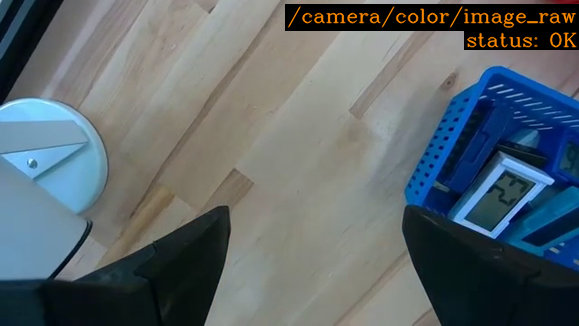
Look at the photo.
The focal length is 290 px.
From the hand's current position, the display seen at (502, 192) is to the right.
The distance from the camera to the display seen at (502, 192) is 8 inches.
